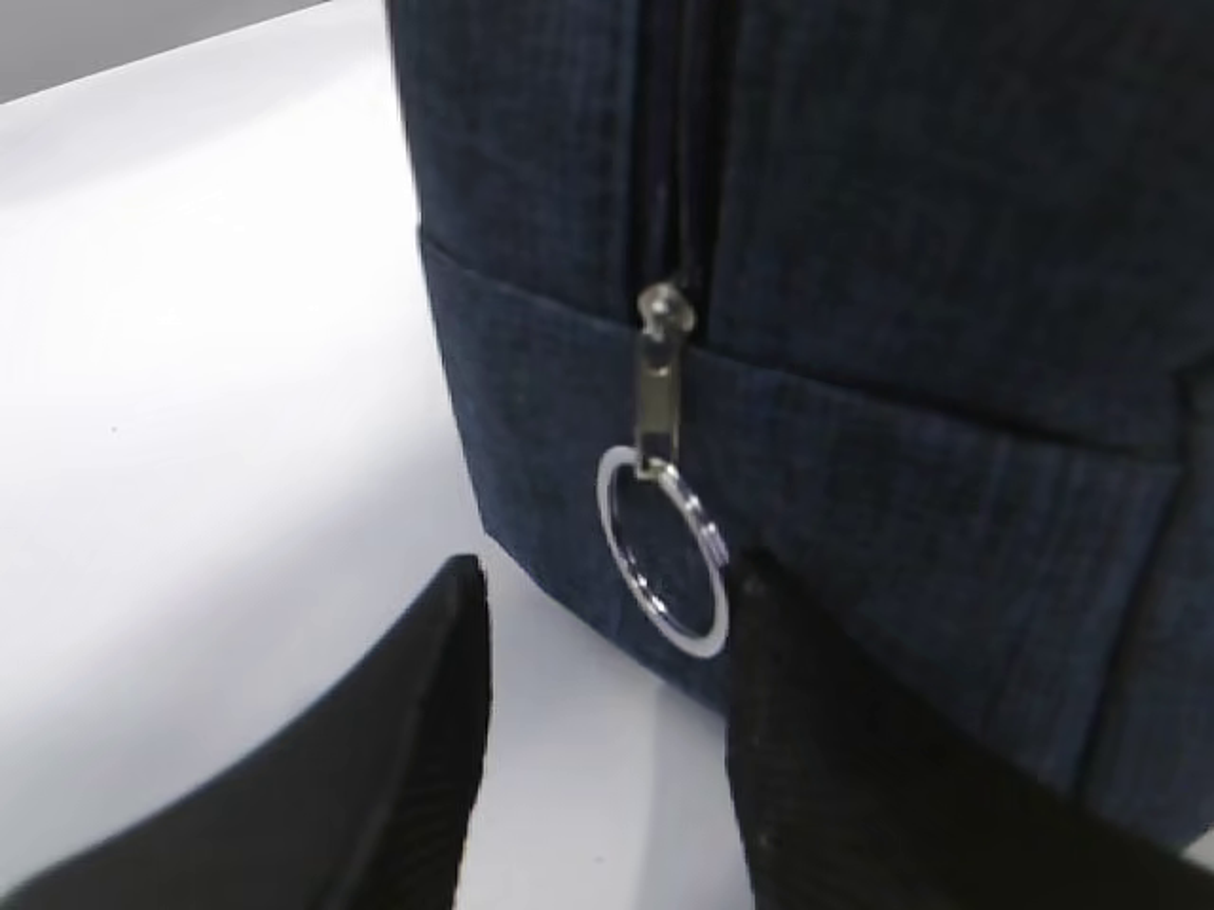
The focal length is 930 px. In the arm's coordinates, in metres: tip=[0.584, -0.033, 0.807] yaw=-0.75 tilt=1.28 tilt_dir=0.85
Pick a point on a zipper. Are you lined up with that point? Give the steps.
Zipper: pixel (659, 370)
Spot straight below the gripper: (628, 813)
Error right in the picture ≈ 0.010 m
Error up in the picture ≈ 0.015 m
Picture right, in the arm's axes = (cos(yaw), sin(yaw)) = (cos(-0.75), sin(-0.75)) = (0.732, -0.682)
Picture up, in the arm's axes = (-sin(yaw), cos(yaw)) = (0.682, 0.732)
Move = error right * picture right + error up * picture up = 0.010 * (0.732, -0.682) + 0.015 * (0.682, 0.732) = (0.018, 0.004) m
Target = tip + move = (0.584, -0.033) + (0.018, 0.004) = (0.602, -0.029) m
Distance to move = sqrt(0.018^2 + 0.004^2) = 0.018 m
Lined up (within 0.02 m)? 0.018 < 0.02, so yes
